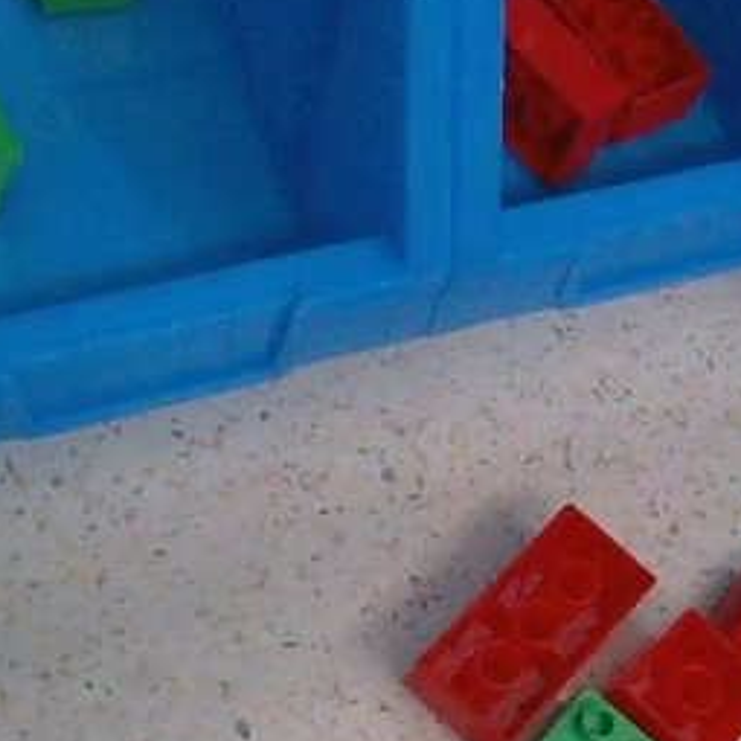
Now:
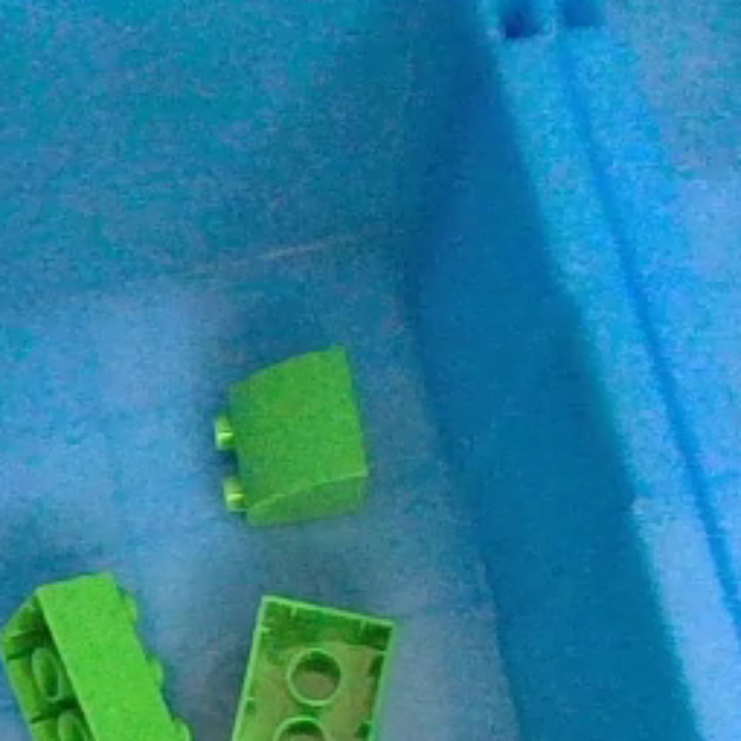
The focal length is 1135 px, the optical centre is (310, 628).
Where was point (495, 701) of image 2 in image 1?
[247, 129]
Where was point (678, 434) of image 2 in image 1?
out of view
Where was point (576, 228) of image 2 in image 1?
out of view
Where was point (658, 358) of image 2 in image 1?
out of view
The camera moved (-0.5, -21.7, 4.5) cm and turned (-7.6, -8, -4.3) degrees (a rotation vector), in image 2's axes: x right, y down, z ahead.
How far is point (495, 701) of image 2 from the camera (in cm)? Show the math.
Same point in image 1: (247, 129)
Lens distortion: small
Without the rotation = (247, 129) rotated by (7.6, 8, 4.3) degrees = (454, -63)
Parallax in y = -63 - 701 = -764 px
Pixels from centre = -63 - 628 = -691 px
Depth = (focal length * move down - pixels from centre * move ahead) / parallax = (1135 * (-21.7) - (-691) * 4.5) / (-764) = (-24629.5 - (-3109.5)) / (-764) = -21520 / (-764) = 28.2 cm
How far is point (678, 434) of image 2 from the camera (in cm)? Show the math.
Same point in image 1: out of view, so can't triangulate
Depth by eye ≈ 17.9 cm
